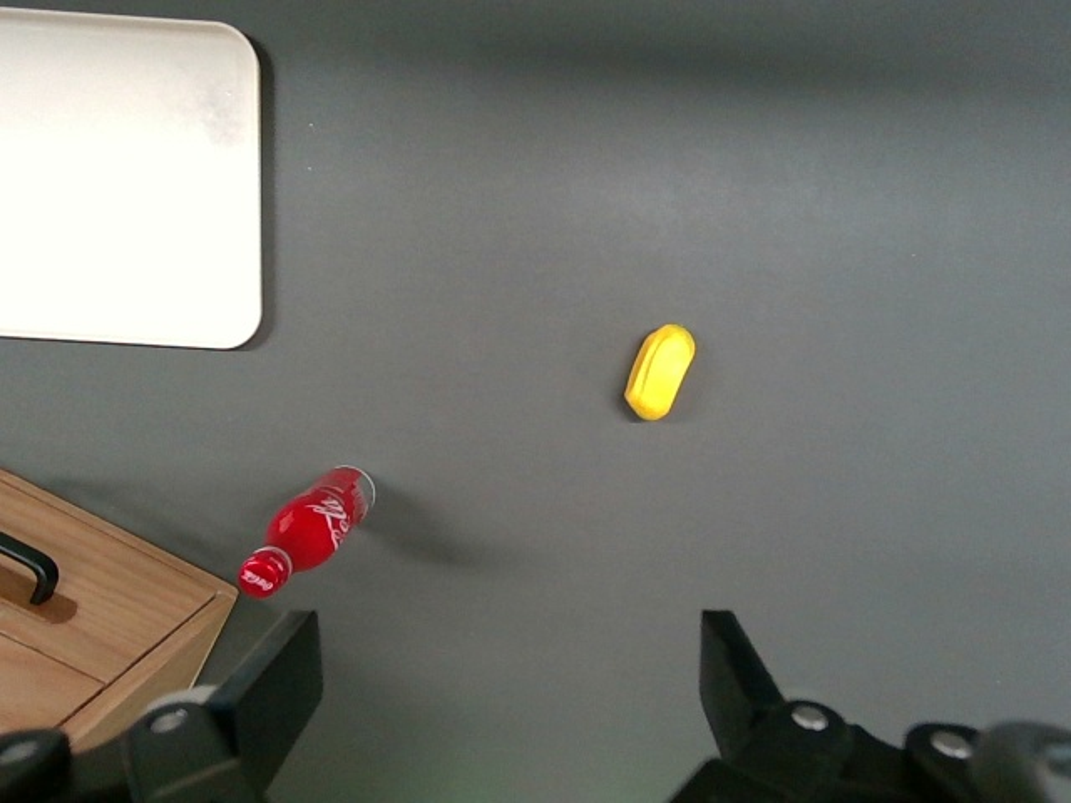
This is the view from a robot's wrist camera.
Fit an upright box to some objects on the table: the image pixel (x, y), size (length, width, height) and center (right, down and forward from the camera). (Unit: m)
1. red plastic bottle: [312, 526], [0.055, 0.045, 0.174], [-0.170, 0.091, 0.510] m
2. yellow toy: [665, 357], [0.081, 0.041, 0.046], [0.104, -0.028, 0.559] m

